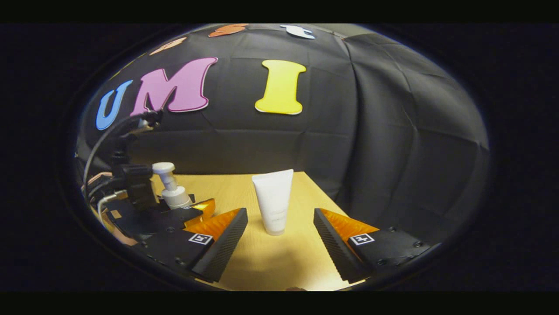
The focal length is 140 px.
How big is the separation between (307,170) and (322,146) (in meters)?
0.14

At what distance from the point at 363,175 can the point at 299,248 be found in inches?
21.43

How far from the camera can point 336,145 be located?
0.60 m

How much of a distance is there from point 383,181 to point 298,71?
0.65 meters

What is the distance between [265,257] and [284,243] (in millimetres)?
51

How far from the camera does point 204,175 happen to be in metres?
0.51

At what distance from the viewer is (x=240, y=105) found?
16.97 inches

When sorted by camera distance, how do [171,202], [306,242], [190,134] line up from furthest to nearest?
[190,134] > [306,242] > [171,202]

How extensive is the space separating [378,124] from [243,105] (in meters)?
0.57

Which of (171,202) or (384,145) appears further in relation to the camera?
(384,145)

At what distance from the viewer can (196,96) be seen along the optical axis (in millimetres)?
369

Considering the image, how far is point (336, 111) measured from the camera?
53.4 cm

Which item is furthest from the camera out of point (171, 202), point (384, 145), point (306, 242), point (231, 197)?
point (384, 145)

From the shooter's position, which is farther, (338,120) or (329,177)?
(329,177)

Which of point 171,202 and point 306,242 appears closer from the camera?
point 171,202

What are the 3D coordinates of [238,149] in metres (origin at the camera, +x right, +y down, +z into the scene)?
(-0.157, -0.048, 0.504)

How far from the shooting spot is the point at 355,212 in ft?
2.11

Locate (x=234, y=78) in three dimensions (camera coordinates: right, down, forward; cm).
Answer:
(-15.9, -32.2, 38.5)

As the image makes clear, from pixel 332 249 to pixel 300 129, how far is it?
49.9 centimetres

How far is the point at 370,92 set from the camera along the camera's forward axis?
1.563 ft

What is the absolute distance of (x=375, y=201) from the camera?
0.55m

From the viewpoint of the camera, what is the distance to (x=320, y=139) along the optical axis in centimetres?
56.8

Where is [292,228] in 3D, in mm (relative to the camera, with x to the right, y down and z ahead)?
(25, 161, 263)
